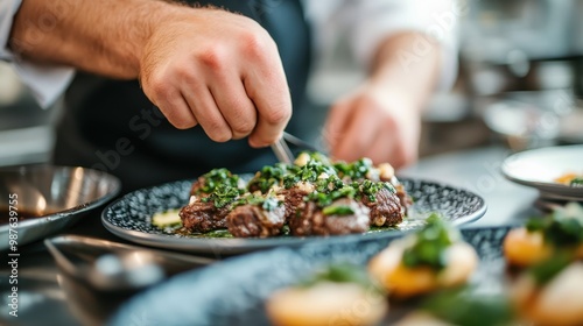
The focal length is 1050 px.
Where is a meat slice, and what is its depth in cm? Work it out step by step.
Location: (330, 221)
Opposite edges: (289, 222), (367, 215)
Span in pixels = √((367 - 289)² + (222 - 215)²) = 78 px
Physical span ≈ 5.1 cm
Depth = focal length · physical span / span in pixels = 1050 · 5.1 / 78 = 68.7 cm
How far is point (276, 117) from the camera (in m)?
0.754
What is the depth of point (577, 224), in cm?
59.3
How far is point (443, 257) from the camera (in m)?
0.567
